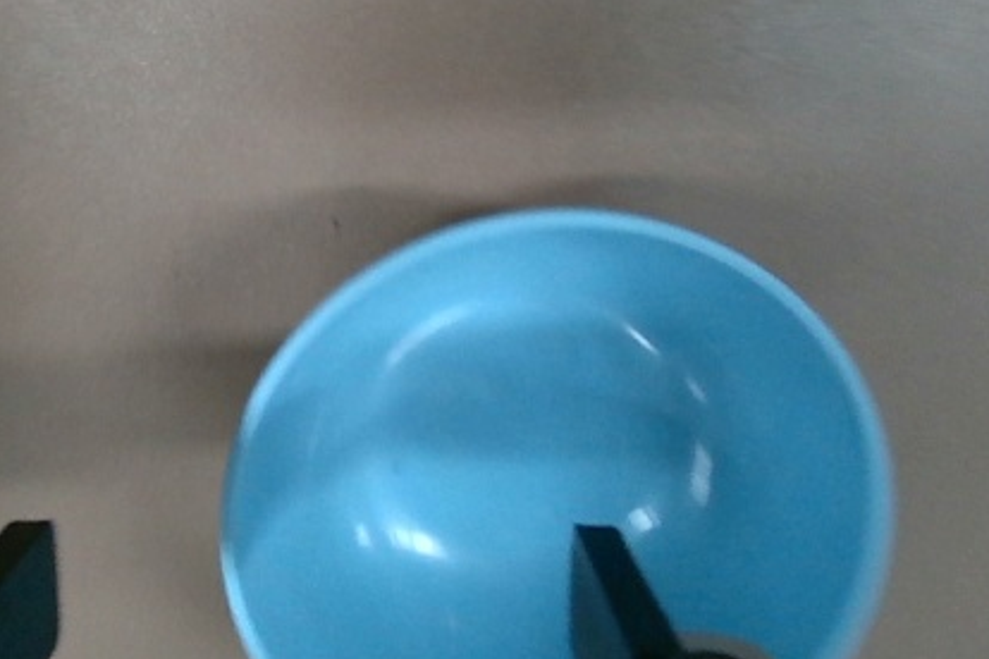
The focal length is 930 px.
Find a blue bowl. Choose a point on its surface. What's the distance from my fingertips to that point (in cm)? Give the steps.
Where the fingertips would meet: at (312, 584), depth: about 16.4 cm
Blue bowl: at (524, 378), depth: about 21.3 cm
Ahead = object depth - fingertip depth = 21.3 - 16.4 = 4.9 cm
Right of the fingertips: about 4.6 cm
Down from the fingertips: about -2.9 cm
Total distance = sqrt(ahead^2 + right^2 + down^2) = sqrt(4.9^2 + 4.6^2 + (-2.9)^2) = 7.3 cm
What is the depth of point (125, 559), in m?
0.24
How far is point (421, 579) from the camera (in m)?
0.22
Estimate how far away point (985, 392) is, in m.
0.23
